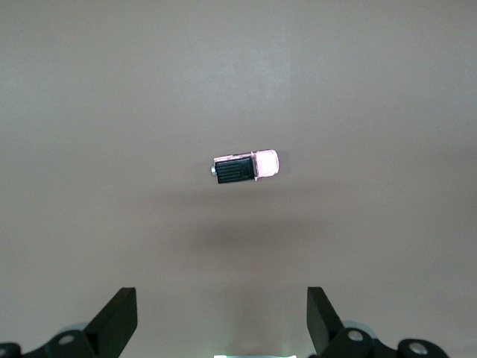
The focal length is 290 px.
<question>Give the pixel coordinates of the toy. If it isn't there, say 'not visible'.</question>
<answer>(x=246, y=168)</answer>
